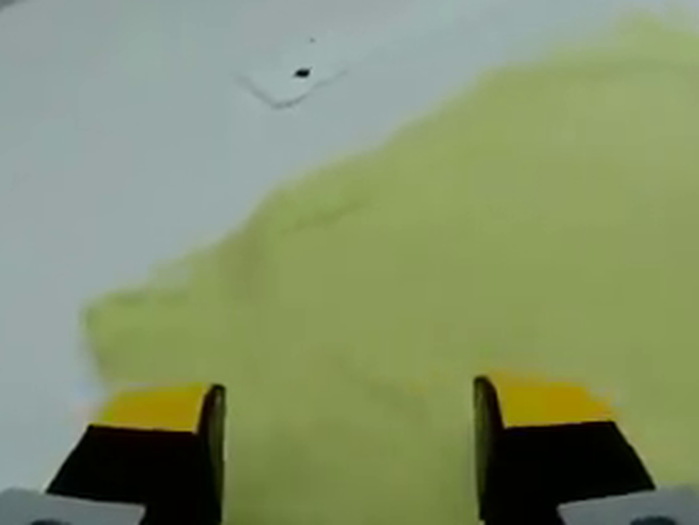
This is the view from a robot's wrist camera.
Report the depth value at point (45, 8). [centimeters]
Around 53.0 cm
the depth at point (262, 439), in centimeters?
Around 15.7 cm
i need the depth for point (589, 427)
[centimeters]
Around 9.0 cm
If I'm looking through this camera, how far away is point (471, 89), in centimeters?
Around 26.5 cm
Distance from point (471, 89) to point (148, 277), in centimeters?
Around 18.9 cm
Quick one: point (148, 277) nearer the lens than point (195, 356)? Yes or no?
No
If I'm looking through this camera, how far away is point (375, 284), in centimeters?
Around 18.9 cm
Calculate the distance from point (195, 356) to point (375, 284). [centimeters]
Around 7.0 cm
